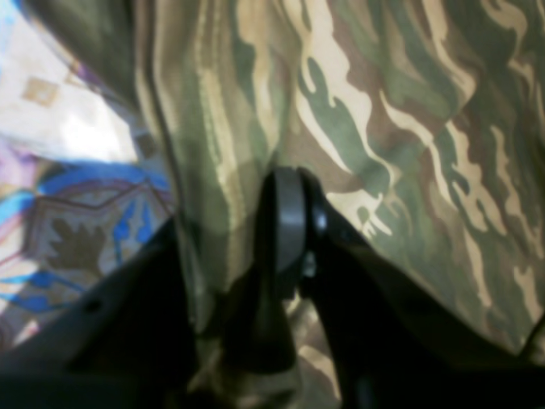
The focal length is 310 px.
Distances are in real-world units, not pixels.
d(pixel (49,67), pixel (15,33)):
1.2 cm
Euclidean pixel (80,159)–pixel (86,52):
3.2 cm
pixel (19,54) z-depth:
8.6 cm
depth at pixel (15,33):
8.5 cm
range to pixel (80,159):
9.3 cm
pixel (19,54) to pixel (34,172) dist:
3.4 cm
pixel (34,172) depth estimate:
8.9 cm
